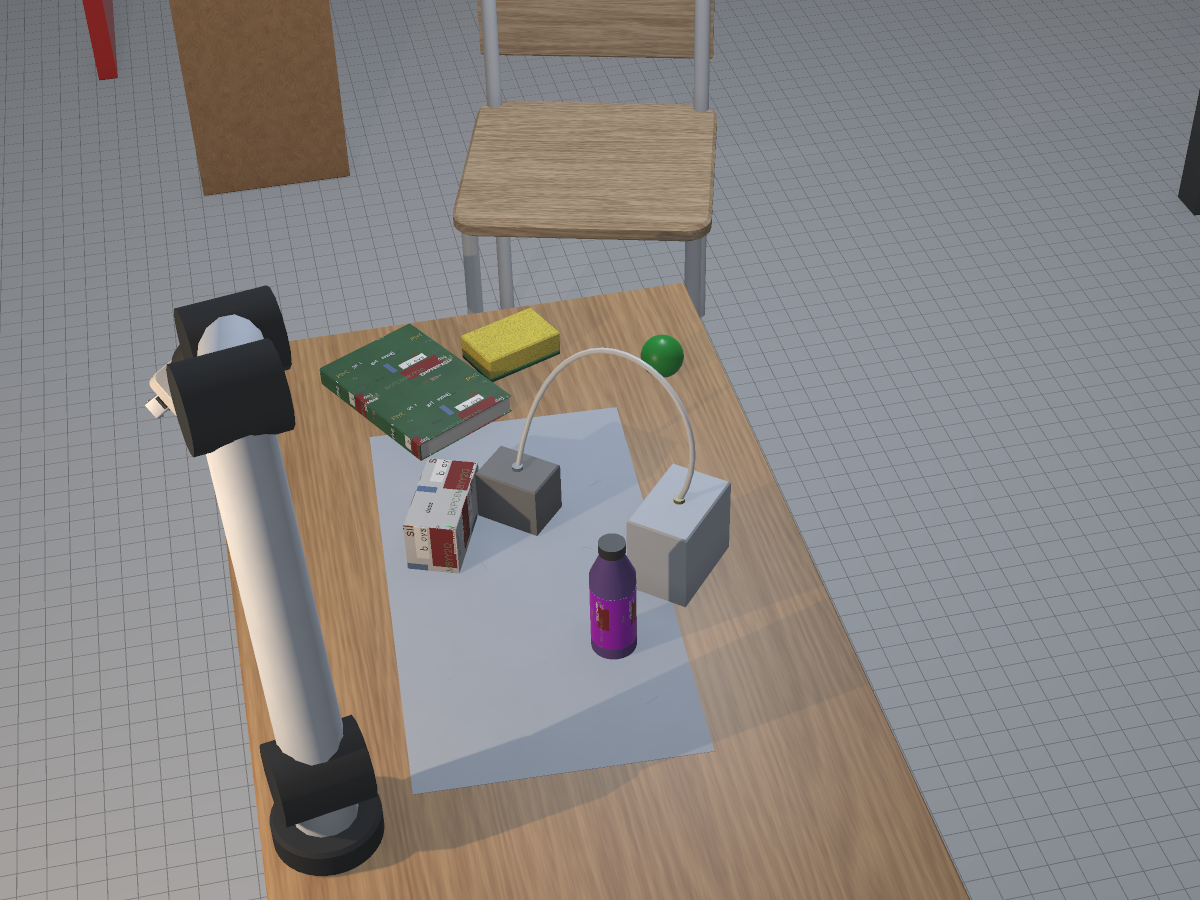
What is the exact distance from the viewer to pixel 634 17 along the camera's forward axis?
3.369 metres

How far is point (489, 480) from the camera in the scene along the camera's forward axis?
2248 mm

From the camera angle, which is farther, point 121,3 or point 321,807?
point 121,3

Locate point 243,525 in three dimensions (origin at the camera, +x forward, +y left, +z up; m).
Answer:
(1.725, 0.323, -0.068)

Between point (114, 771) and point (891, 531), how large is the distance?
4.397 feet

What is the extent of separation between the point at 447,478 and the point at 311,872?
541 millimetres

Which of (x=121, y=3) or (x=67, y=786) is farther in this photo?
(x=121, y=3)

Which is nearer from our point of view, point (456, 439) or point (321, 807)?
point (321, 807)

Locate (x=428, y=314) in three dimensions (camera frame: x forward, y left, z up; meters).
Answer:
(3.786, 0.341, 0.270)

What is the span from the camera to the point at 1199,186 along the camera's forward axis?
395.7 centimetres

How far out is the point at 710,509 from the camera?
2.145 m

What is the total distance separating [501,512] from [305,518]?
241 millimetres

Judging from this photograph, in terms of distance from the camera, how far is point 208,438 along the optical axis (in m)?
1.673

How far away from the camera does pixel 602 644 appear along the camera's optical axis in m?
2.098

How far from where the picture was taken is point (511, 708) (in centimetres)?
205.6

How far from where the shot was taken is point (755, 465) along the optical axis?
2.361 metres

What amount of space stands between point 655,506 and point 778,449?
1320 mm
